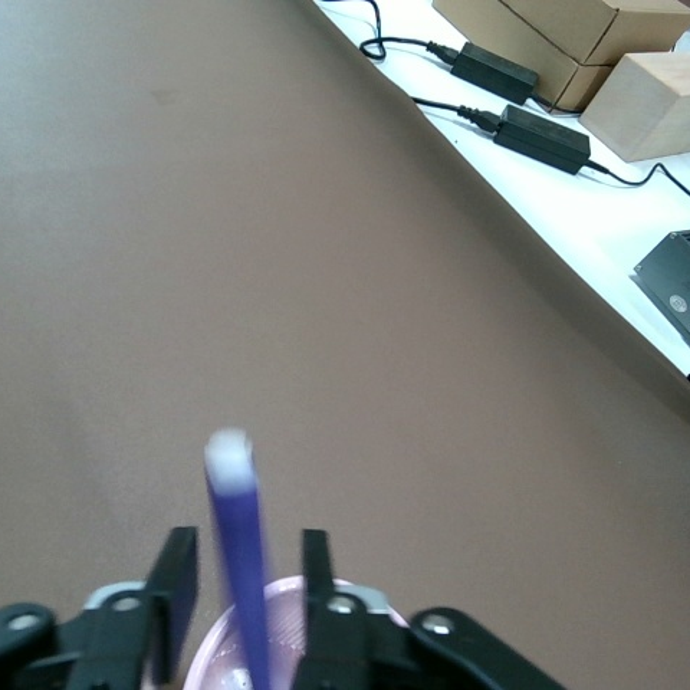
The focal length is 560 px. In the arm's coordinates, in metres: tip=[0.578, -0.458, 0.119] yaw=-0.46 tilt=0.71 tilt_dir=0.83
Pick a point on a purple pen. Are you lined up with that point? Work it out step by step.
Purple pen: at (232, 482)
Going straight down, the gripper lands at: (248, 561)
Gap right in the image ≈ -0.008 m
Gap up in the image ≈ 0.021 m
Image right, in the arm's axes = (cos(yaw), sin(yaw)) = (cos(-0.46), sin(-0.46)) = (0.896, -0.444)
Image up, in the arm's axes = (-sin(yaw), cos(yaw)) = (0.444, 0.896)
Move = gap right × image right + gap up × image up = -0.008 × (0.896, -0.444) + 0.021 × (0.444, 0.896) = (0.002, 0.022) m
Goal = tip + move = (0.578, -0.458) + (0.002, 0.022) = (0.580, -0.436) m
Distance to move = √(0.002² + 0.022²) = 0.022 m
Lined up (within 0.02 m)? 0.022 ≥ 0.02, so no
